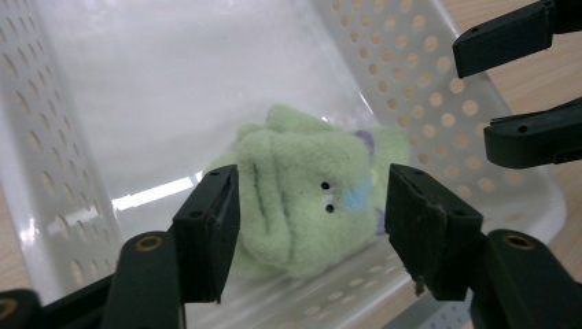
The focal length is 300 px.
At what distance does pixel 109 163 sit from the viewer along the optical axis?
6.37 inches

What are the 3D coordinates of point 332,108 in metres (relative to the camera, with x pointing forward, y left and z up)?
(0.223, -0.032, 0.041)

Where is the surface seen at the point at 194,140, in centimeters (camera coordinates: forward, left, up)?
(18.2, 5.8, 1.4)

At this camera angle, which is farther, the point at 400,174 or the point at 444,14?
the point at 444,14

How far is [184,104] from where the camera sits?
0.612 feet

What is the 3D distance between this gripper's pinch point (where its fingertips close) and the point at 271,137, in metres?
0.035

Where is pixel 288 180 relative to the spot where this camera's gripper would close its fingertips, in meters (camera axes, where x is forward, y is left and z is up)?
(0.023, 0.011, -0.001)

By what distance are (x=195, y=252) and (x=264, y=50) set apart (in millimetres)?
184

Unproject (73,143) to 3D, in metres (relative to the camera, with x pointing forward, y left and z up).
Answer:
(0.144, 0.106, 0.010)

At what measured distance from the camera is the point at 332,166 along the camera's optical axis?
0.455 feet

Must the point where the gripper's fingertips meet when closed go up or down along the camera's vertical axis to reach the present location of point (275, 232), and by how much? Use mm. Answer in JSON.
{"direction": "down", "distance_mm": 24}

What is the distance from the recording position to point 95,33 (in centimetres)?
18.2

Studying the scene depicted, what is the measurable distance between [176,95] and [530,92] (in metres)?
0.352

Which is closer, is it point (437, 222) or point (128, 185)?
point (437, 222)

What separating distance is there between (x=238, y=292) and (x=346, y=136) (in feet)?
0.335

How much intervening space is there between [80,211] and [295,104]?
0.144m

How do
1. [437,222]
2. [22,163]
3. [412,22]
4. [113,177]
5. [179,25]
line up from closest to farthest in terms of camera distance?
[437,222] < [22,163] < [113,177] < [412,22] < [179,25]

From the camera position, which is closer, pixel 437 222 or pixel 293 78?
pixel 437 222

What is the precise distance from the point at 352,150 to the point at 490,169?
9.0cm

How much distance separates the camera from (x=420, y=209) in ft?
0.250

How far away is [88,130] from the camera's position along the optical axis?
0.535 ft

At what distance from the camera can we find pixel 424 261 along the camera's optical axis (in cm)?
7.5

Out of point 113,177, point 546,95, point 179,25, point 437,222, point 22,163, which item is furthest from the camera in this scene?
point 546,95

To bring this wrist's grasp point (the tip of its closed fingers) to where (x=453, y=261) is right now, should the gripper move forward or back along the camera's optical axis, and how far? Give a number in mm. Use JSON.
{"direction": "back", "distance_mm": 45}

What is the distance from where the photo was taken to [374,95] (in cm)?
22.8

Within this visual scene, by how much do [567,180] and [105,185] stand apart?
39.2 cm

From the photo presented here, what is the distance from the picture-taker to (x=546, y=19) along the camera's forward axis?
13.3 centimetres
